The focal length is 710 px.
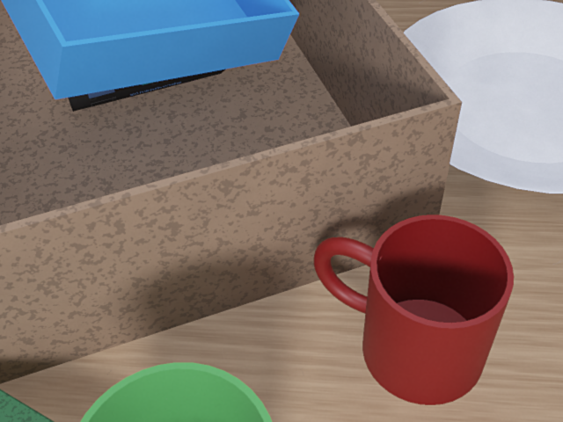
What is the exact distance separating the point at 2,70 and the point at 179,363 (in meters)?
0.411

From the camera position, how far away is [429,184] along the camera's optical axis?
419 millimetres

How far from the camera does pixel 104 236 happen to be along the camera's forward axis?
35.3 centimetres

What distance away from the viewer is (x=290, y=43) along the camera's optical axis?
0.613 m

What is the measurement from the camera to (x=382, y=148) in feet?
1.247

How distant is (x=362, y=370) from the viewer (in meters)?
0.407

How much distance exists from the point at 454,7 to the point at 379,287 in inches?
13.60

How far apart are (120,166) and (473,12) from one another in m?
0.324

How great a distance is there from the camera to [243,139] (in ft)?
1.755

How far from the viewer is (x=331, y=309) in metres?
0.435

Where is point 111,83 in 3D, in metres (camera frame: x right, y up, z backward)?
(-0.098, 0.074, -0.408)

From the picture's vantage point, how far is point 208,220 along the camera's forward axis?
1.220ft

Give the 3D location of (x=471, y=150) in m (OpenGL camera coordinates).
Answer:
(0.136, 0.043, -0.510)

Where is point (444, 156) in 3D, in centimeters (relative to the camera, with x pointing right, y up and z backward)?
(9.3, 3.1, -40.4)

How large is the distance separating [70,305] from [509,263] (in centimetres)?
23.1

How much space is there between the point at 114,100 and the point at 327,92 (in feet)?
0.554

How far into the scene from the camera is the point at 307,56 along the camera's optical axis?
1.947 ft
